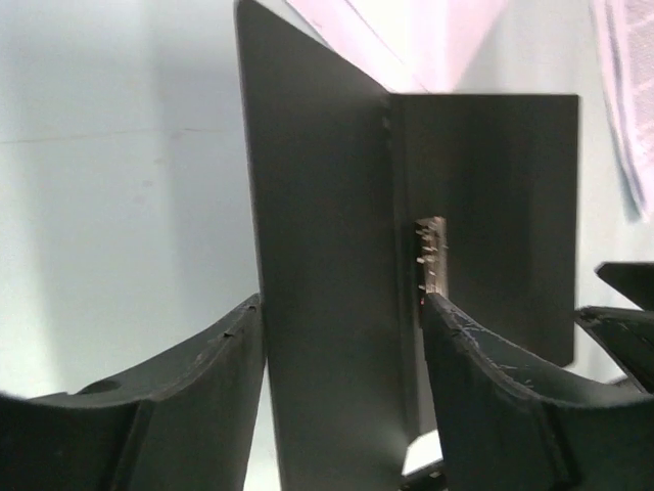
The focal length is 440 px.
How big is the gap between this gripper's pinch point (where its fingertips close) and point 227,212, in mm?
174

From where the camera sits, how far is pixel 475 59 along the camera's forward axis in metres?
0.380

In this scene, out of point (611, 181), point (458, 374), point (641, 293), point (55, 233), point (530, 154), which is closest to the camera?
point (458, 374)

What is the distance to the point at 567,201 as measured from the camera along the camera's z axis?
46.1 cm

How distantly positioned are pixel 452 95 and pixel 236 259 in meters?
0.225

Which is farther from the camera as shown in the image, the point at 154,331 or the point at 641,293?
the point at 641,293

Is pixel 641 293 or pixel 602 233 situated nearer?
pixel 641 293

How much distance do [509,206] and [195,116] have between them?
0.294m

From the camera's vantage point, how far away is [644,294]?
0.343 meters

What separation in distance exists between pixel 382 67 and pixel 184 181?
0.175 meters

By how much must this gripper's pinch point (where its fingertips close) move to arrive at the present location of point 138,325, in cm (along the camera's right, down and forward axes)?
(-12.6, 3.2, 13.5)

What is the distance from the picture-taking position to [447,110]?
1.198 ft

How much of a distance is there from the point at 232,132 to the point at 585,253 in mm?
416

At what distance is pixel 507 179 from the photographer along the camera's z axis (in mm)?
411

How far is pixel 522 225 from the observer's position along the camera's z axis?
42.8cm

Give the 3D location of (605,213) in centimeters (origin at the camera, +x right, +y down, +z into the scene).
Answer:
(32.7, -3.8, 49.8)

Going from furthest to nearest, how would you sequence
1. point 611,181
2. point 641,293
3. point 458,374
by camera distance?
1. point 611,181
2. point 641,293
3. point 458,374

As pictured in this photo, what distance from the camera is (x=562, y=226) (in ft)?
1.513

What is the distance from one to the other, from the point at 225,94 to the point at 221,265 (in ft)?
0.371

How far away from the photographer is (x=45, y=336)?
262 millimetres

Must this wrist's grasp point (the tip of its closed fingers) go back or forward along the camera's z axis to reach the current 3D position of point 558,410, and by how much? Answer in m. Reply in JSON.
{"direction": "back", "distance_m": 0.101}

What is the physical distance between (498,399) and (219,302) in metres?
0.259

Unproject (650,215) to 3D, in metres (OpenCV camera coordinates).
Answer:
(0.419, -0.039, 0.544)

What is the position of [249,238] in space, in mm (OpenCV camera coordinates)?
(-54, -5, 311)

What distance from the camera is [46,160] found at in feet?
0.826

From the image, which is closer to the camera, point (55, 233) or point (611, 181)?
point (55, 233)

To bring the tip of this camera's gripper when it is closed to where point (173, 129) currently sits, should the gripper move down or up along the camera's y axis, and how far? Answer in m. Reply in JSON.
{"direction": "up", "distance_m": 0.092}
